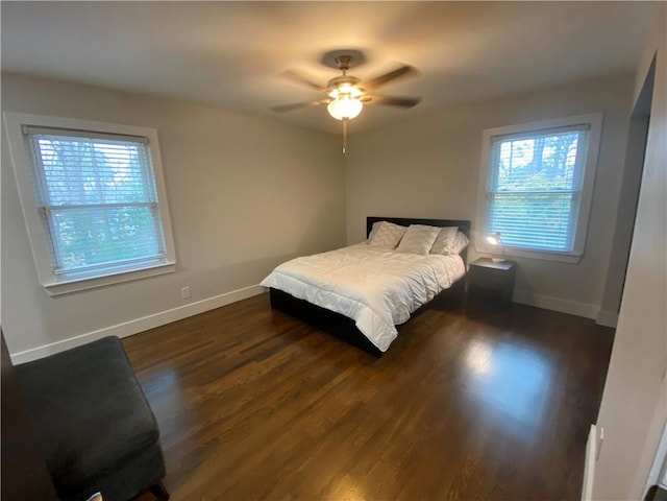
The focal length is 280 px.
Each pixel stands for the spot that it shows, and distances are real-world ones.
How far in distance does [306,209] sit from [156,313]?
2.49 metres

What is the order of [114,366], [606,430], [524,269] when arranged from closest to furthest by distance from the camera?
1. [606,430]
2. [114,366]
3. [524,269]

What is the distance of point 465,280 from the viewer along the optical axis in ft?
12.4

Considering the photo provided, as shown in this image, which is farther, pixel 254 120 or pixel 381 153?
pixel 381 153

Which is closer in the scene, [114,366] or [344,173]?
[114,366]

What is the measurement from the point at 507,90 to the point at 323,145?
2.60m

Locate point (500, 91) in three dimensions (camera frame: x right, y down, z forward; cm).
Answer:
(179, -170, 300)

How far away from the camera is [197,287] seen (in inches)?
136

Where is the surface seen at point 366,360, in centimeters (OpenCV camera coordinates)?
(28, 94, 239)

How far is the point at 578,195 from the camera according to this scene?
2955 mm

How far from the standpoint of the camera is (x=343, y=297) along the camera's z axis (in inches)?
101

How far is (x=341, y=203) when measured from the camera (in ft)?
16.8

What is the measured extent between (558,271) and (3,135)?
5.38 m

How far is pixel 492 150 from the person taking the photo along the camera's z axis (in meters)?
3.45

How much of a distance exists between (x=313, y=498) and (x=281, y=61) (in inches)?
111

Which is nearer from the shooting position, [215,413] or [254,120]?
[215,413]

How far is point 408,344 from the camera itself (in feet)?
8.57

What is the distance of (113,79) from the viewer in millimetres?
2445

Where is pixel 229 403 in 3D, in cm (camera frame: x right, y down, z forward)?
(-72, 106, 196)

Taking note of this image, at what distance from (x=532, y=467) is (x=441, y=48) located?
2679mm

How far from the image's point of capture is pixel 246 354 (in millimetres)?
2545

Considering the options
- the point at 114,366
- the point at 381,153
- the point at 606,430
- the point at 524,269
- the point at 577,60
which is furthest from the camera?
the point at 381,153

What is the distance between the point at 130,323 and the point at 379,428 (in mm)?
2744
